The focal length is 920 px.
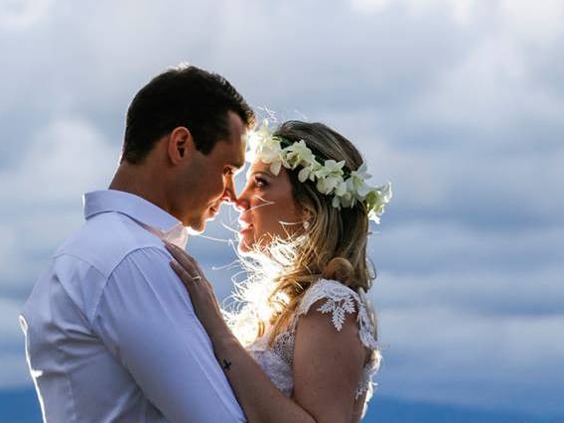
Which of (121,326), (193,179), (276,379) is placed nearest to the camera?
(121,326)

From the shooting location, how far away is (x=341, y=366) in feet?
15.2

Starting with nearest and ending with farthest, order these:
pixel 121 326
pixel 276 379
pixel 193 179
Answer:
pixel 121 326
pixel 193 179
pixel 276 379

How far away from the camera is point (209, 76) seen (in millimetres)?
4256

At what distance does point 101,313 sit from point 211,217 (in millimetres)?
1211

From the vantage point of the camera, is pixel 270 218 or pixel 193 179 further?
pixel 270 218

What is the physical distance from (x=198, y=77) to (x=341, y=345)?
5.09 ft

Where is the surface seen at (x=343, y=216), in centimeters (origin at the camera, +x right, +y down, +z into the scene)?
(37, 3, 557)

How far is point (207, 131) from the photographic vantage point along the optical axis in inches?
162

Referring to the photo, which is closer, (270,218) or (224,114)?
(224,114)

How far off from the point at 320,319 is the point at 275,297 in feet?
2.00

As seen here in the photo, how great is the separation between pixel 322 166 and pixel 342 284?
0.83m

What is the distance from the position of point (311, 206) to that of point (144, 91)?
5.24ft

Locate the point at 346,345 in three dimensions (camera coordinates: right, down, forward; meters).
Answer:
(0.33, 0.69, 4.72)

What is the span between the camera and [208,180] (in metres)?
4.09

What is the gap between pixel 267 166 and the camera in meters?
5.59

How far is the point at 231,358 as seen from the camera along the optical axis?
161 inches

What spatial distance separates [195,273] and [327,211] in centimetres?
176

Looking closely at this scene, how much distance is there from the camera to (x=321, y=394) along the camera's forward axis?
455 cm

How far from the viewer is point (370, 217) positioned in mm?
5770

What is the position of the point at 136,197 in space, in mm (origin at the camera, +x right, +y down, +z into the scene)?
(-615, -61, 3876)

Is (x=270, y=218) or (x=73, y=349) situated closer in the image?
(x=73, y=349)

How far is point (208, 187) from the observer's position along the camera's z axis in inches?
162
